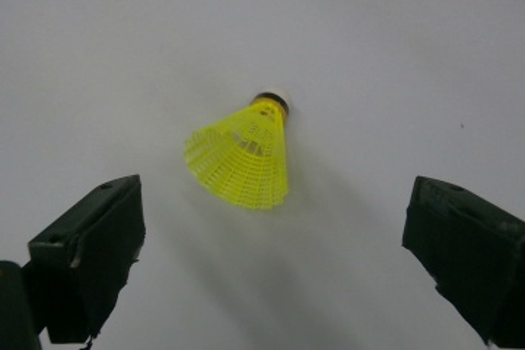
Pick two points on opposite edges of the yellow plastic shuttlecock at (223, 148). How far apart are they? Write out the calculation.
True size ≈ 6.6 cm
Endpoints: (186, 148), (285, 149)
Size in pixels = √((285 − 186)² + (149 − 148)²) = 99 px
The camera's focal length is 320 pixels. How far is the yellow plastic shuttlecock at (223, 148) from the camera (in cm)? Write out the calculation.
Depth = focal length × true size ÷ size in pixels = 320 × 6.6 ÷ 99 = 21.3 cm
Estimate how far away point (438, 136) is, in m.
0.228
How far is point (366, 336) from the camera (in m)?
0.181
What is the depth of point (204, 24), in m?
0.255
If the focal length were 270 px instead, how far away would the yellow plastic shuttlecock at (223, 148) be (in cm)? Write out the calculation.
Depth = focal length × true size ÷ size in pixels = 270 × 6.6 ÷ 99 = 18.0 cm
